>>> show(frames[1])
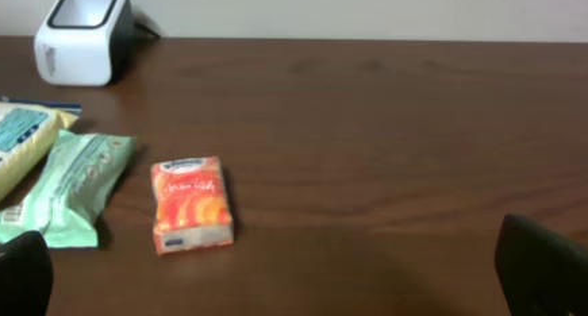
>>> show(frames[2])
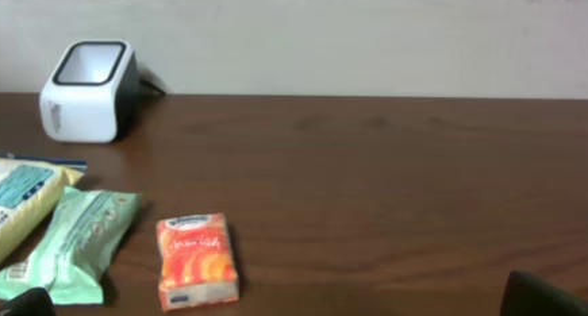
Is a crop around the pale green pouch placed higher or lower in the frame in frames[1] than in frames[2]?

higher

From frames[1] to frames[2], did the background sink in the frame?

yes

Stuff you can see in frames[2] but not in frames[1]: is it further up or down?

up

